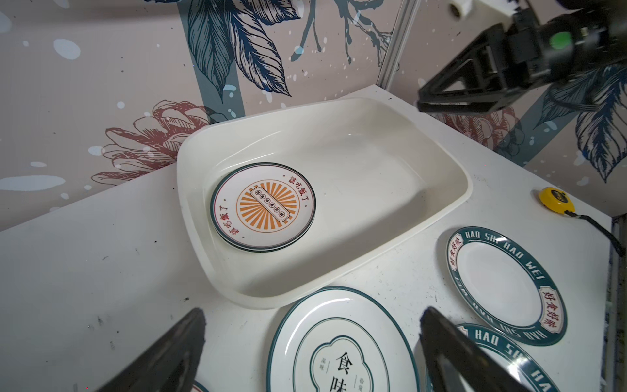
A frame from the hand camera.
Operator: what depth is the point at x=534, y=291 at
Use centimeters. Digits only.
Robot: 36.8
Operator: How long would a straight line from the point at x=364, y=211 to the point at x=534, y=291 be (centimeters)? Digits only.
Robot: 30.1
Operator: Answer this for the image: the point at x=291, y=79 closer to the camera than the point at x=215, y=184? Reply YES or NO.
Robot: NO
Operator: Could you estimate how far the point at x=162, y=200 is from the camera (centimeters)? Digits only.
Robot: 39.4
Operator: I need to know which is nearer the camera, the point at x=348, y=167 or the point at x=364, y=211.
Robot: point at x=364, y=211
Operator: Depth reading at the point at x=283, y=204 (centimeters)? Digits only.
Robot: 39.6
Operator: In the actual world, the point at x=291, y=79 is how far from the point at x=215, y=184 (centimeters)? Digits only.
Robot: 32.4
